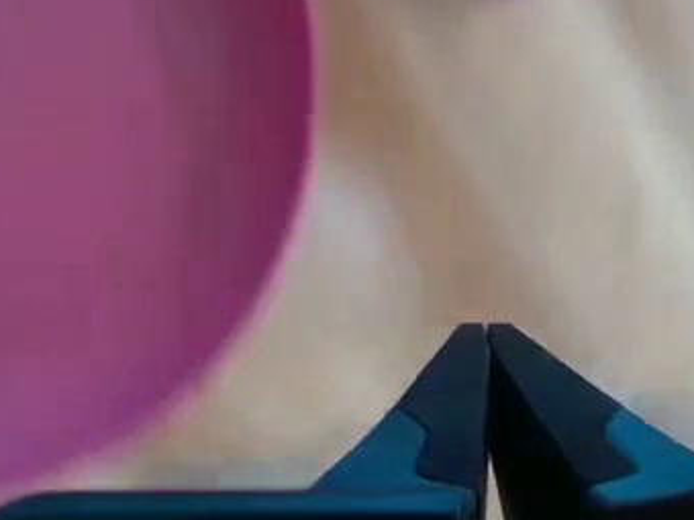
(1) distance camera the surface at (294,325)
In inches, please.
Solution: ~8.7 inches
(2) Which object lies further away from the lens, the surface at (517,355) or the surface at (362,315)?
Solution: the surface at (362,315)
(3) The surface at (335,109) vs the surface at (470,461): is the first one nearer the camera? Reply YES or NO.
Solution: NO
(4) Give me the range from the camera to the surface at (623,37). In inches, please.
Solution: ~7.5 inches
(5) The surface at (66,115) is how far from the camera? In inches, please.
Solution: ~7.5 inches
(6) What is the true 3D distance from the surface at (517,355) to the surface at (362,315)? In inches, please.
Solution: ~5.2 inches
